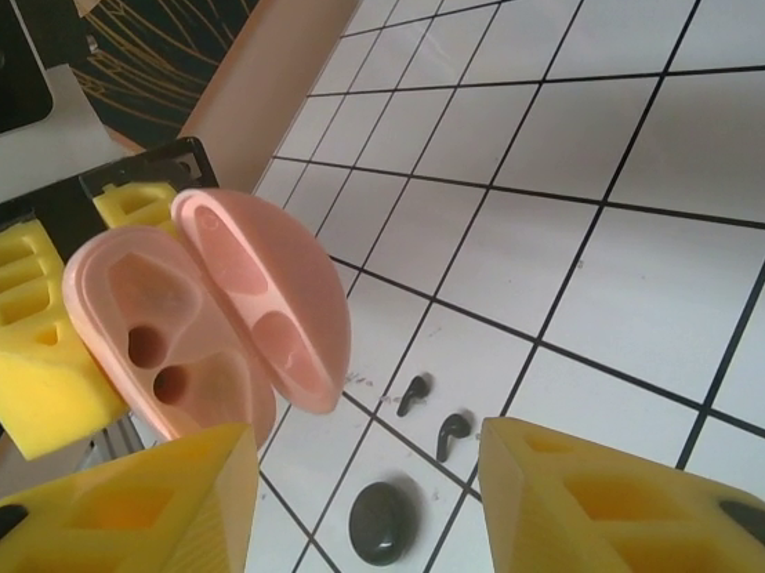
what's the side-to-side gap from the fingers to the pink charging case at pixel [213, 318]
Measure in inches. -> 1.2 in left or so.
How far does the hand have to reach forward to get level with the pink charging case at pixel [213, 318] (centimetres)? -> Around 2.3 cm to go.
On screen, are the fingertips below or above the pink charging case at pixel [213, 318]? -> In the photo, the fingertips are below the pink charging case at pixel [213, 318].
